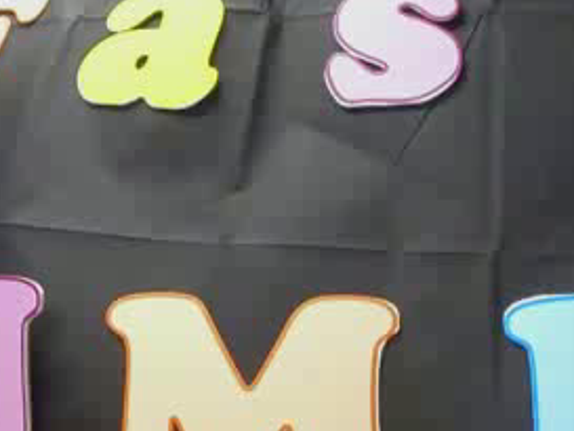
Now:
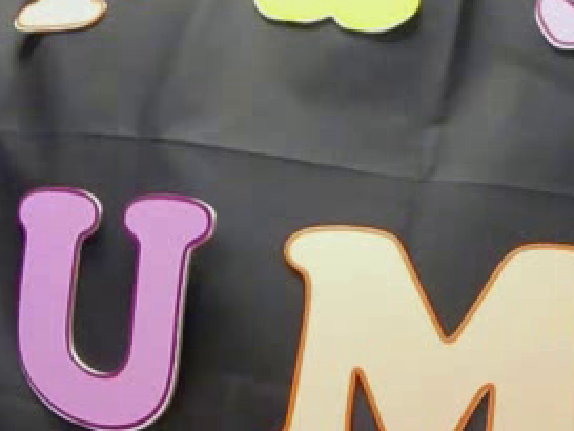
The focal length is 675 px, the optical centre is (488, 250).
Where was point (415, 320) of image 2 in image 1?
[219, 372]
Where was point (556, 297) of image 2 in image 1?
[343, 343]
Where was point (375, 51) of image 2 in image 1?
[182, 126]
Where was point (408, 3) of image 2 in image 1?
[208, 77]
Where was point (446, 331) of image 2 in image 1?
[246, 379]
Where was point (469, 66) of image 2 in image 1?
[266, 131]
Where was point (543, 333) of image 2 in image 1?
[333, 376]
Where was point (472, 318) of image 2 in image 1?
[268, 367]
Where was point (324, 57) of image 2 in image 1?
[138, 135]
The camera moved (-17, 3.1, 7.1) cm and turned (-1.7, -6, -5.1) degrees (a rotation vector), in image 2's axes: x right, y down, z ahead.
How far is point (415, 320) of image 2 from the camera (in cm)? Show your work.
In image 1: (219, 372)
Lens distortion: too large to triangulate
Depth by eye: about 68.1 cm
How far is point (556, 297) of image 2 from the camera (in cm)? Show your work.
In image 1: (343, 343)
Lens distortion: too large to triangulate
Depth by eye: about 69.9 cm
